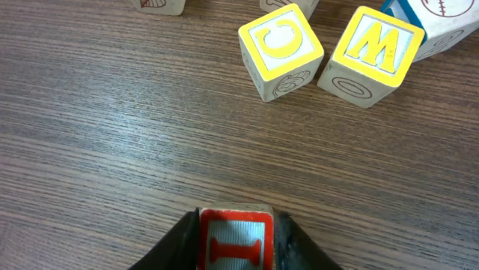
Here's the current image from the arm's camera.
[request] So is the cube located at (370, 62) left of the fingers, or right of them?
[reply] right
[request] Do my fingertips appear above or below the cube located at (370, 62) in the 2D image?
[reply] below
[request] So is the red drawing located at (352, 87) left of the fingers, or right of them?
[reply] right
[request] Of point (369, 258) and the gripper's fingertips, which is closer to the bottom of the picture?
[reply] point (369, 258)
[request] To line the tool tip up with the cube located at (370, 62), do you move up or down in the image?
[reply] up
